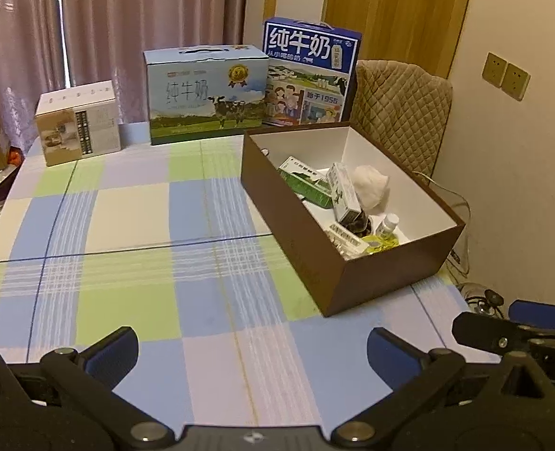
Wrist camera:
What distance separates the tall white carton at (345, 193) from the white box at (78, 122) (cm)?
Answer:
I get 55.8 cm.
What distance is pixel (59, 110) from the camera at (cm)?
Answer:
About 59.9 cm.
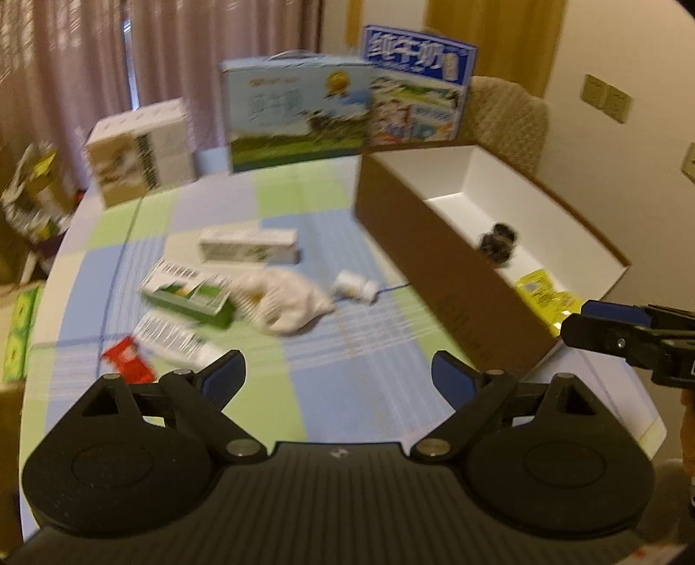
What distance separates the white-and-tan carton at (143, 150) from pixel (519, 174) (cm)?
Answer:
I get 61.4 cm.
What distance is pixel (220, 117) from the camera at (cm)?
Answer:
About 130.0 cm.
